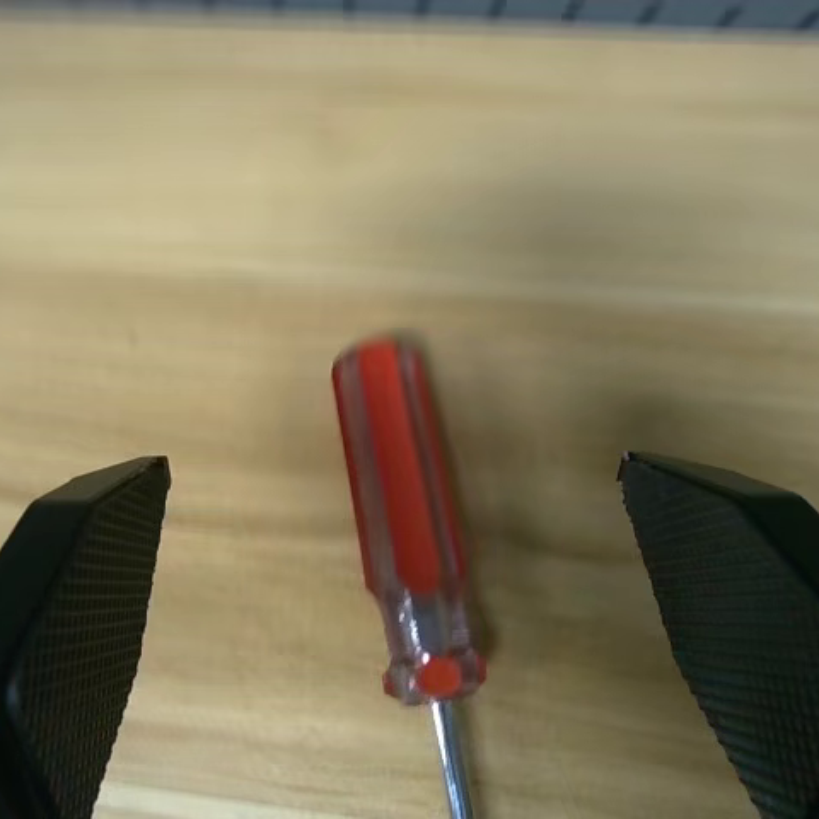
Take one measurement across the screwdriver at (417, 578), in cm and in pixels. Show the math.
Real size ≈ 2.2 cm
Endpoints: (369, 587), (465, 570)
Size in the image = √((465 - 369)² + (587 - 570)²) = 97 px
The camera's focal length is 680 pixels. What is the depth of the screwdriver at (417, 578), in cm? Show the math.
Distance from the camera = focal length × real size / size in the image = 680 × 2.2 / 97 = 15.4 cm
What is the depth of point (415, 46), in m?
0.227
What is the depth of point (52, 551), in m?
0.068
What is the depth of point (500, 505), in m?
0.169
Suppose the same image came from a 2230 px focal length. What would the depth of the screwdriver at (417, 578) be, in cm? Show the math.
Distance from the camera = focal length × real size / size in the image = 2230 × 2.2 / 97 = 50.6 cm
